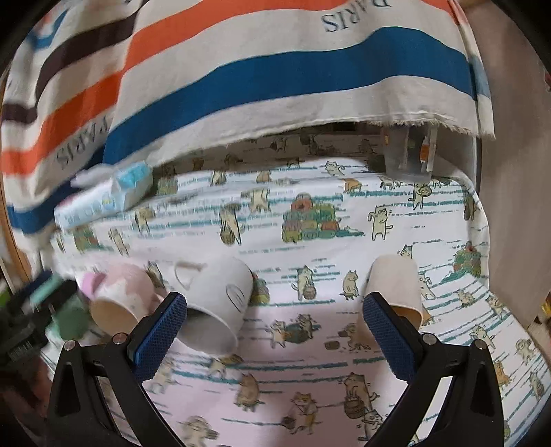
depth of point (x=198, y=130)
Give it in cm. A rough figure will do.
27
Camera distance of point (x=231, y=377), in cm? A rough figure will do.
18
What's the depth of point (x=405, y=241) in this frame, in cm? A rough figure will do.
27
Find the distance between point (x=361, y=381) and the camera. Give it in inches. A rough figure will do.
6
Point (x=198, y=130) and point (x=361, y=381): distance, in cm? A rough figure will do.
37
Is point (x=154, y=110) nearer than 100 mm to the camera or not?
Nope
